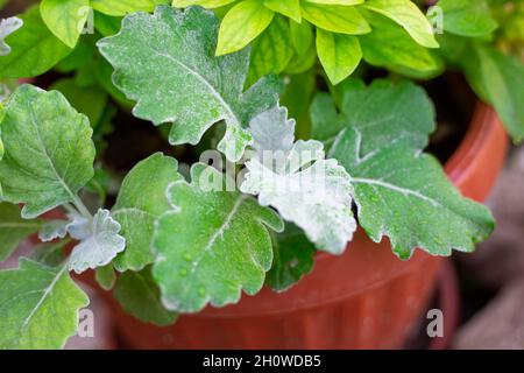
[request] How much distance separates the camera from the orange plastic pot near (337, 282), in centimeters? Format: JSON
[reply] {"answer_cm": 58.6}
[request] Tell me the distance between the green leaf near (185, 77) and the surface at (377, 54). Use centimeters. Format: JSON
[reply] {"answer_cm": 9.9}
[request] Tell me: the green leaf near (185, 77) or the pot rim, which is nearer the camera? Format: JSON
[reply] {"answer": "green leaf"}
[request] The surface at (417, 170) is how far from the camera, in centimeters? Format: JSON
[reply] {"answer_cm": 55.3}
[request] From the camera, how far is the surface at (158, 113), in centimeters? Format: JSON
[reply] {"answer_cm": 49.8}
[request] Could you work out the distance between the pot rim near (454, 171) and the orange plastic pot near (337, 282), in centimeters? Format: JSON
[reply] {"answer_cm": 8.2}
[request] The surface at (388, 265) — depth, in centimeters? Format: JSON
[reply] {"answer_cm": 58.7}
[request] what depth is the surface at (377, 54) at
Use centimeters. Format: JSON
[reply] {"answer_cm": 55.4}
